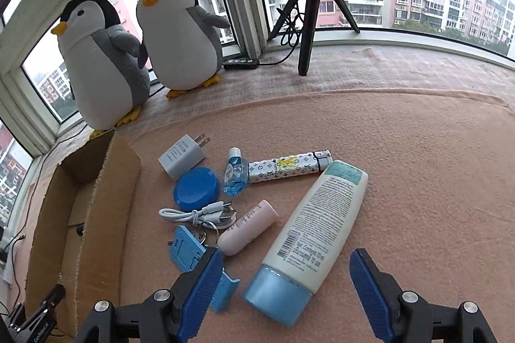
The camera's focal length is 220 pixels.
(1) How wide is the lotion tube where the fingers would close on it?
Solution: roughly 4.5 centimetres
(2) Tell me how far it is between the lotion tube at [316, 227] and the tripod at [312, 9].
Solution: roughly 30.4 centimetres
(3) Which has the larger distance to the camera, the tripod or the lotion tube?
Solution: the tripod
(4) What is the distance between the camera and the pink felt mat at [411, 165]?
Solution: roughly 20.5 centimetres
